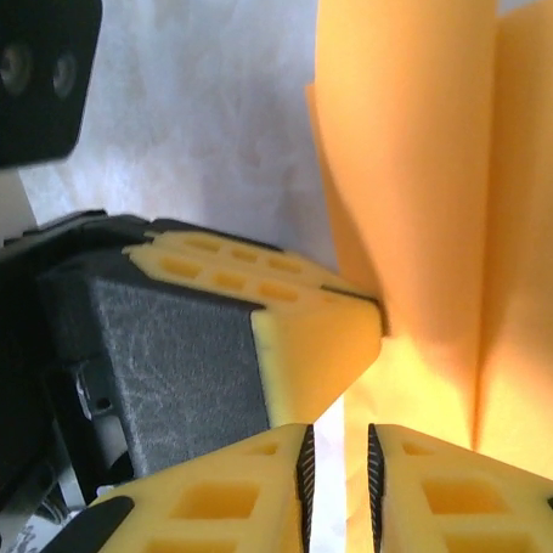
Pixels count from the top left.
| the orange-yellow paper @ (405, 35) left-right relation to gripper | Right |
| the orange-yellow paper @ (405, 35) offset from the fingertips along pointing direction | 4 cm |
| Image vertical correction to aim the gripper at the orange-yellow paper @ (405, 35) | Up |
